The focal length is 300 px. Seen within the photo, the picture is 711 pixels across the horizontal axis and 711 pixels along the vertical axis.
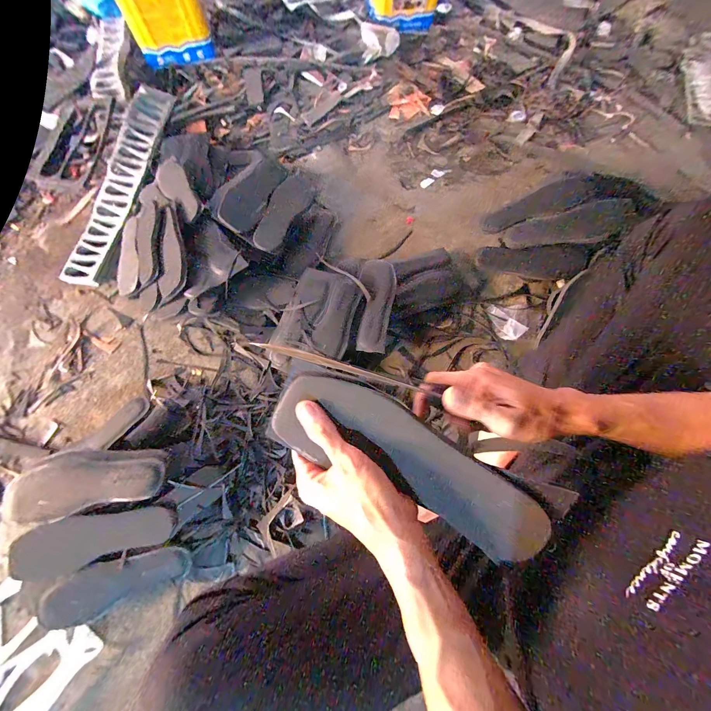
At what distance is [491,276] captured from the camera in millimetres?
800

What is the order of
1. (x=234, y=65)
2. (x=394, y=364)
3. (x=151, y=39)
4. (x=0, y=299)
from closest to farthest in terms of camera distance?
(x=394, y=364)
(x=0, y=299)
(x=151, y=39)
(x=234, y=65)

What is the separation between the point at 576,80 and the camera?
1.06m

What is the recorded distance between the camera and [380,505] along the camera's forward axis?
243 mm

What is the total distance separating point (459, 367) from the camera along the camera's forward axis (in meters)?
0.71

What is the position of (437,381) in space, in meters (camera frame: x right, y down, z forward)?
(0.086, 0.027, 0.312)

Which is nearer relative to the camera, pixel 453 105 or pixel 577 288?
pixel 577 288

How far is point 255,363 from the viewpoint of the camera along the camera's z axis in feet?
2.31

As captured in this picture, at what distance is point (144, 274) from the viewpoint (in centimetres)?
74.6

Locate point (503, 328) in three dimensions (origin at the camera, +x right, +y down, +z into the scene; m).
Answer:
(0.365, -0.067, 0.738)

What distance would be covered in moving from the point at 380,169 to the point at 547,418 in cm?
91.8

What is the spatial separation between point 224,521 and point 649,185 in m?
1.12

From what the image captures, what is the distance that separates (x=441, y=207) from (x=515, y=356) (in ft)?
1.67

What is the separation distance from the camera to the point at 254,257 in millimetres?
709

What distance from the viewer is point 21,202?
85.4 cm

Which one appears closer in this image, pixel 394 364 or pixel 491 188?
pixel 394 364

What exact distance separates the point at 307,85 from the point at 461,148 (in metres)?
0.57

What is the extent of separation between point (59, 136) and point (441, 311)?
1.28 m

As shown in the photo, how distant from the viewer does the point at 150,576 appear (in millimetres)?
538

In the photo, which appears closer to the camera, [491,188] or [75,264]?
[75,264]

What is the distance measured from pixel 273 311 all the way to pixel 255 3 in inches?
49.15

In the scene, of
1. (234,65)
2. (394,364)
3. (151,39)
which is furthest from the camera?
(234,65)

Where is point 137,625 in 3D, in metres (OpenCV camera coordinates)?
(-0.388, 0.481, 0.533)
